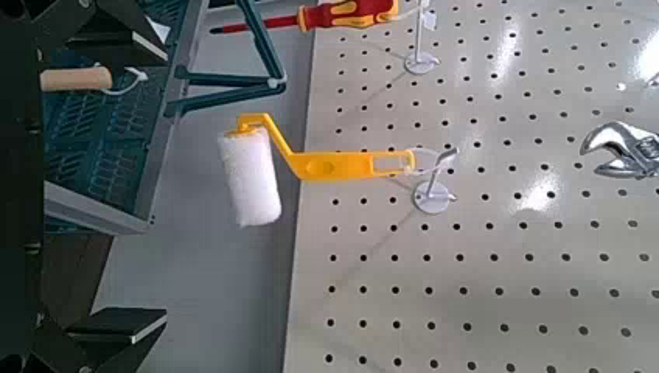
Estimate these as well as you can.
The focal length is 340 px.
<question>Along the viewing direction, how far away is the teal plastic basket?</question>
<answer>Somewhere near 13.0in.</answer>
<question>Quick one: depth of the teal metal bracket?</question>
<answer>Maybe 12.8in.</answer>
